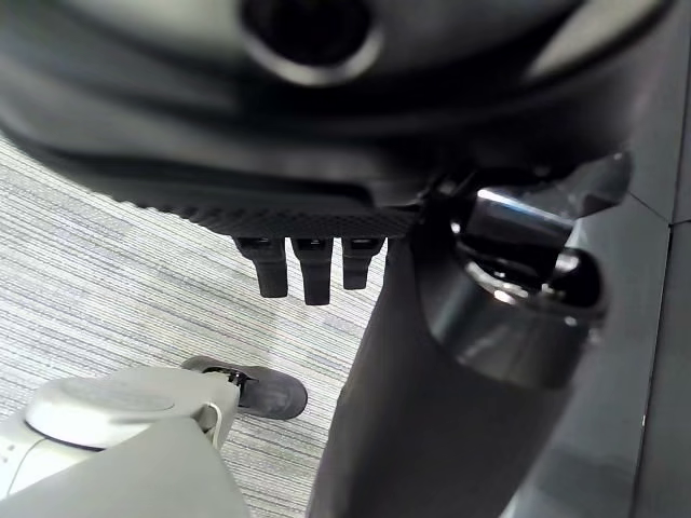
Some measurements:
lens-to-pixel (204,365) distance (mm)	485
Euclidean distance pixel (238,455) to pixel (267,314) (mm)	224
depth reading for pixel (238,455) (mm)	519
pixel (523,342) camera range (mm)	53
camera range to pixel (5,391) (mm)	419
